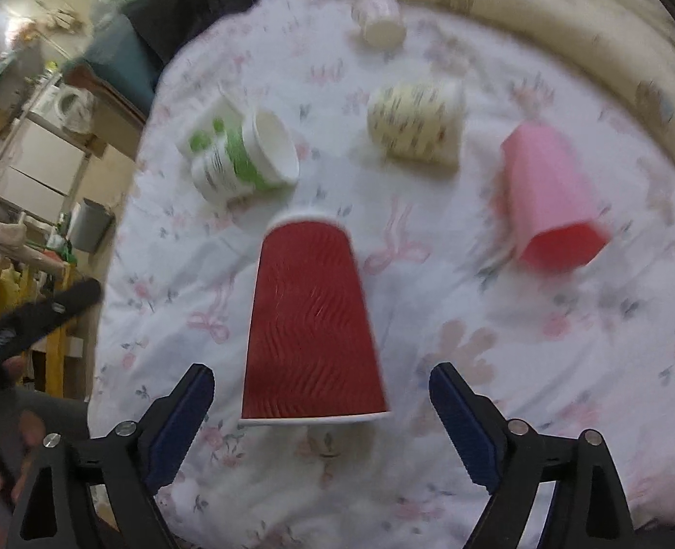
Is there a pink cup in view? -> Yes
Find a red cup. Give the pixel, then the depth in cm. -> (x=312, y=321), 15.0 cm
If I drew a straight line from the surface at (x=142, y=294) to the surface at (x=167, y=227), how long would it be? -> About 8.2 cm
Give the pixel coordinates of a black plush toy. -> I can't see the black plush toy here.
